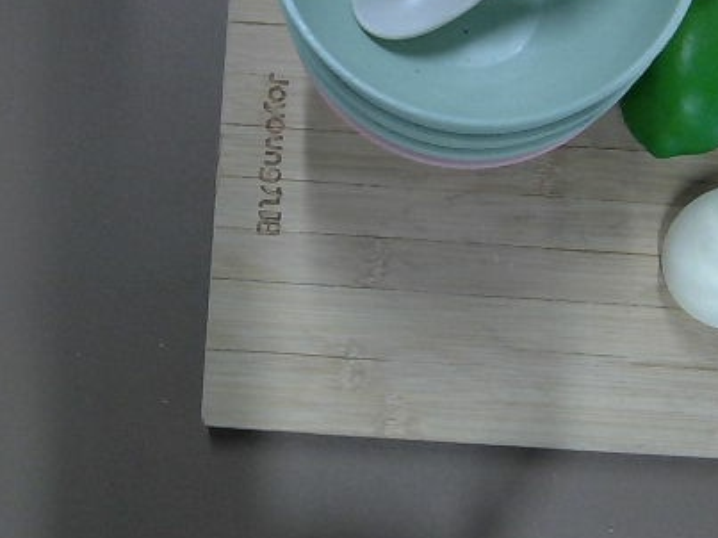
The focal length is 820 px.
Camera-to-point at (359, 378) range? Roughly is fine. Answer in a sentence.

The range from the camera to the point at (359, 378) is 35 centimeters.

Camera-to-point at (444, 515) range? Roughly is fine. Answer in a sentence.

The range from the camera to the point at (444, 515) is 36 centimeters.

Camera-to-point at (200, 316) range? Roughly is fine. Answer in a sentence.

The range from the camera to the point at (200, 316) is 37 centimeters.

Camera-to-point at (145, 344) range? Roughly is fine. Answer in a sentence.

The range from the camera to the point at (145, 344) is 37 centimeters.

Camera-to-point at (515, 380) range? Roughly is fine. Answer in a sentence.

The range from the camera to the point at (515, 380) is 35 centimeters.

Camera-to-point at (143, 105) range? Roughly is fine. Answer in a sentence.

The range from the camera to the point at (143, 105) is 37 centimeters.

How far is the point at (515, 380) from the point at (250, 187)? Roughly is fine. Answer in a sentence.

From the point at (515, 380) to the point at (250, 187) it is 14 centimeters.

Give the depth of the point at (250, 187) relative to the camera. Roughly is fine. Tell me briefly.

The point at (250, 187) sits 36 centimeters from the camera.

